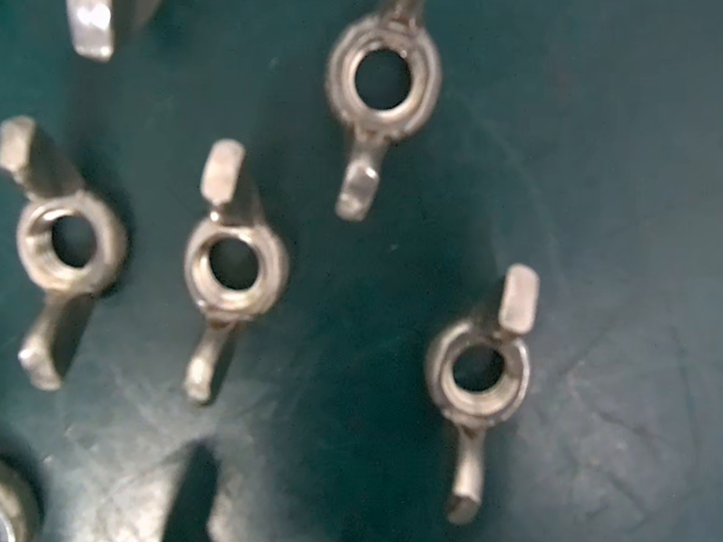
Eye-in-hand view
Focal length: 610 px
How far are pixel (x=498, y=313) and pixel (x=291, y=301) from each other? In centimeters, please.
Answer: 3.1 cm
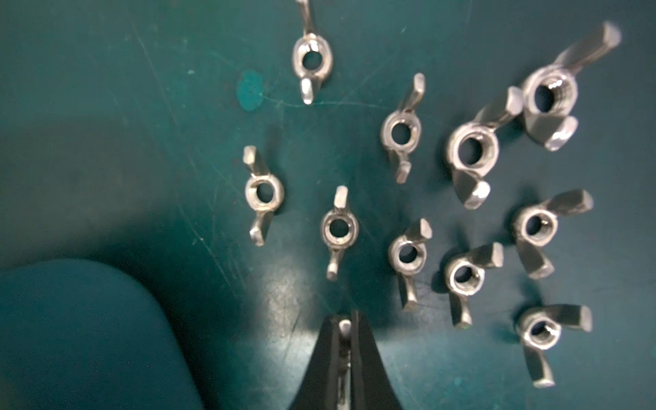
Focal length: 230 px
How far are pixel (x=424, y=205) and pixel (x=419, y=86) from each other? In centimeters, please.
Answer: 4.5 cm
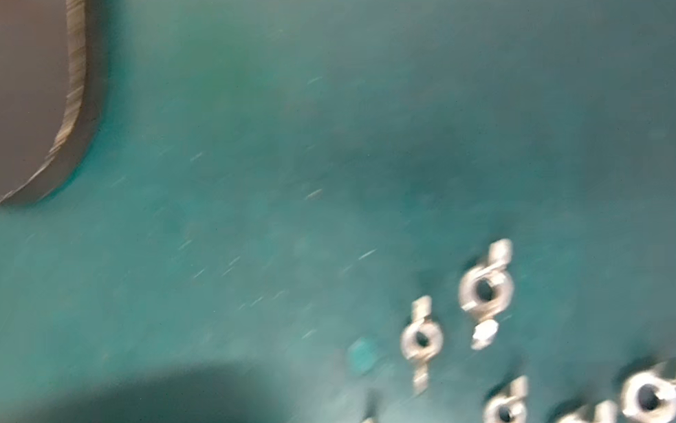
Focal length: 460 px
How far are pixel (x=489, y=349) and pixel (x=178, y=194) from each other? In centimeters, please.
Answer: 16.5 cm
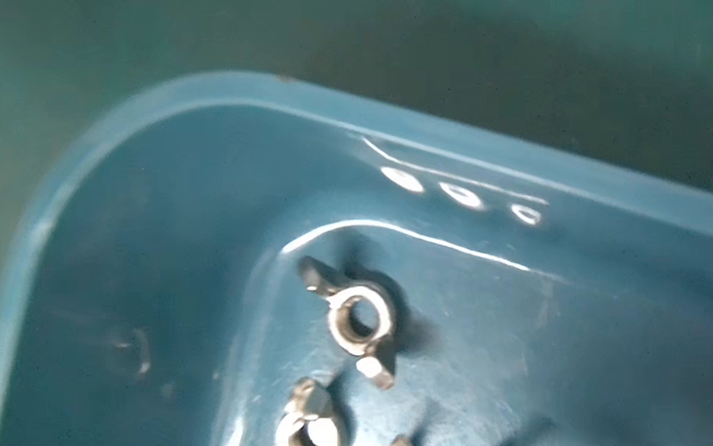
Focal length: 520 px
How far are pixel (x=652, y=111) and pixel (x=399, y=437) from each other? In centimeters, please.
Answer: 11.6 cm
